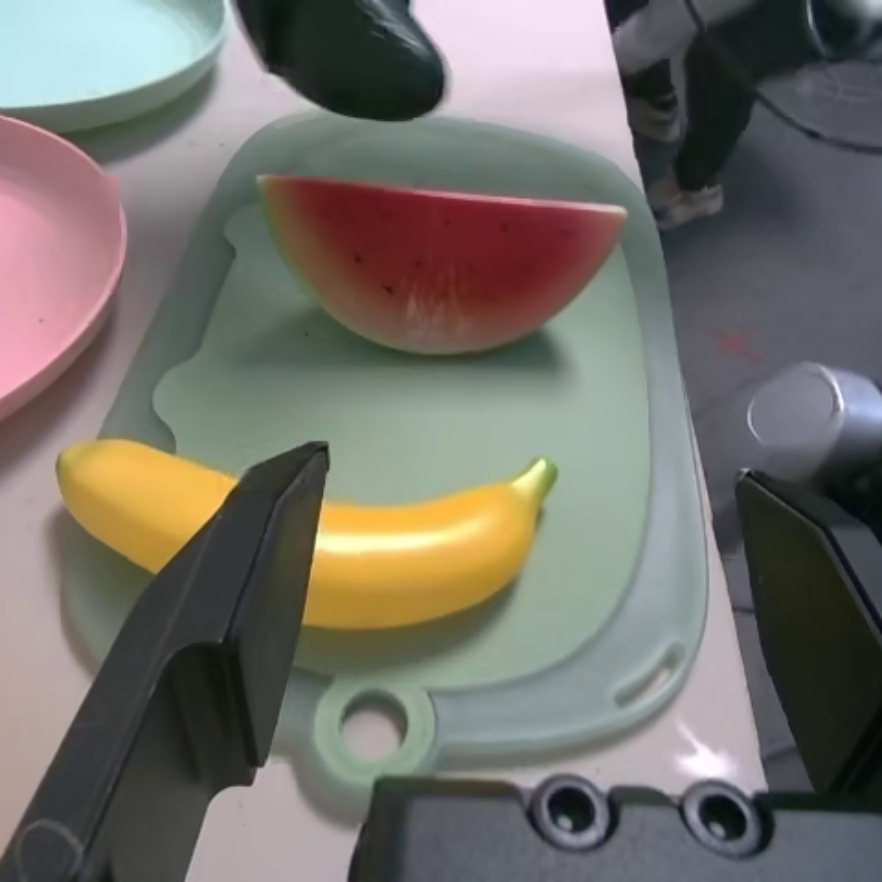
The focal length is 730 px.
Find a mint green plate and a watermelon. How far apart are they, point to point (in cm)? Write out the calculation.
Mint green plate: pixel (585, 651), depth ≈ 23.0 cm
Watermelon: pixel (425, 271), depth ≈ 26.4 cm
Gap in the image plane ≈ 13.9 cm
Depth gap = 26.4 − 23.0 = 3.4 cm
Distance = √(gap in the image plane² + depth gap²) = √(13.9² + 3.4²) = 14.3 cm
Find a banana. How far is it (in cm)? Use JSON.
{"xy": [395, 565], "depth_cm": 20.4}
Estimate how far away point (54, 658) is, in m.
0.213
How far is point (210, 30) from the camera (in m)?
0.422
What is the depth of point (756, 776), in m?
0.215
